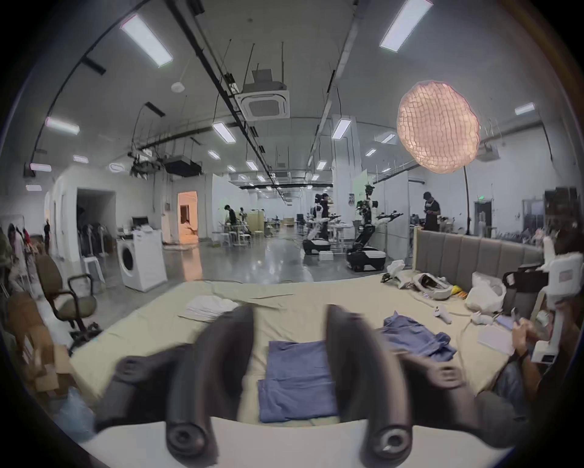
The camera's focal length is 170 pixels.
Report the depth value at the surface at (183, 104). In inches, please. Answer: About 165.8 inches.
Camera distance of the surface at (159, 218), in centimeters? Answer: It's 623.8 centimeters away.
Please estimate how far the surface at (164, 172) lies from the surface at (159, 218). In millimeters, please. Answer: I get 2107 millimeters.
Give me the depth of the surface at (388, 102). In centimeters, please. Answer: Approximately 442.6 centimeters.
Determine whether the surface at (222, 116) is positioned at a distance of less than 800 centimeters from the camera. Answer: yep
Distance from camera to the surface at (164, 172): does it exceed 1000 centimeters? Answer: nope
